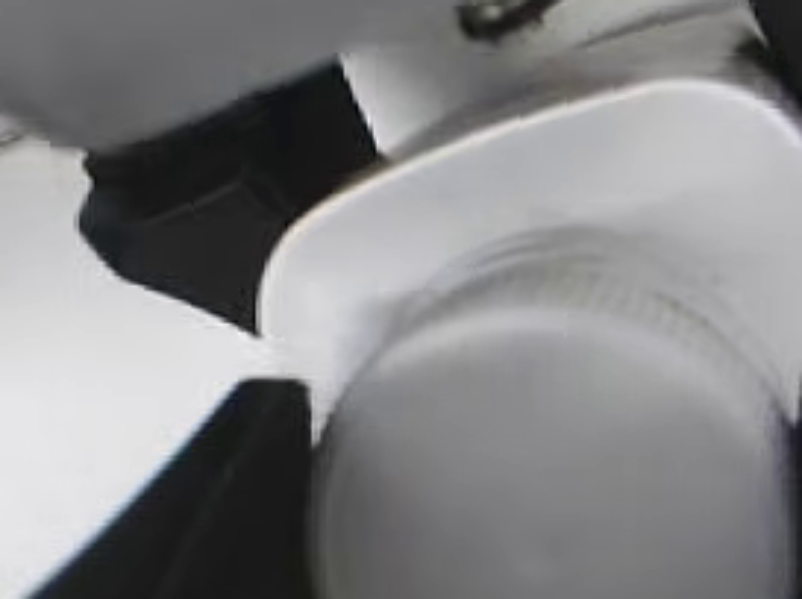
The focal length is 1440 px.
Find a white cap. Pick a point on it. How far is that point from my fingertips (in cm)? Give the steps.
Where the fingertips would meet: at (560, 489), depth: about 12.1 cm
White cap: at (553, 550), depth: about 10.0 cm
Forward = object depth - fingertip depth = 10.0 - 12.1 = -2.1 cm
Right of the fingertips: about 0.0 cm
Down from the fingertips: about 0.0 cm
Straight-line distance = sqrt(forward^2 + right^2 + down^2) = sqrt((-2.1)^2 + 0.0^2 + 0.0^2) = 2.1 cm
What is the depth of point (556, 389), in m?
0.098
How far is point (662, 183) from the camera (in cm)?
12.5
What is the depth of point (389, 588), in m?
0.102
